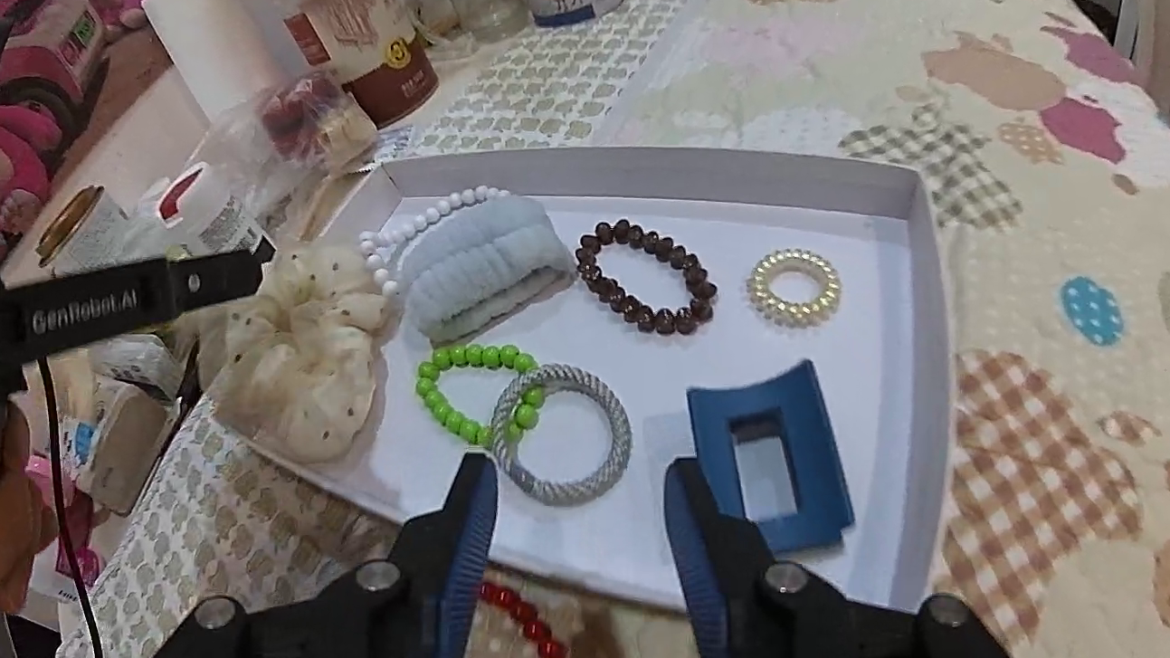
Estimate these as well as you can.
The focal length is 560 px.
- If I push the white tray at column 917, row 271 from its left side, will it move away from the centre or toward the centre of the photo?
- away from the centre
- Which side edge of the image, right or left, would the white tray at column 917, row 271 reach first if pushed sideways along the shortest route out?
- right
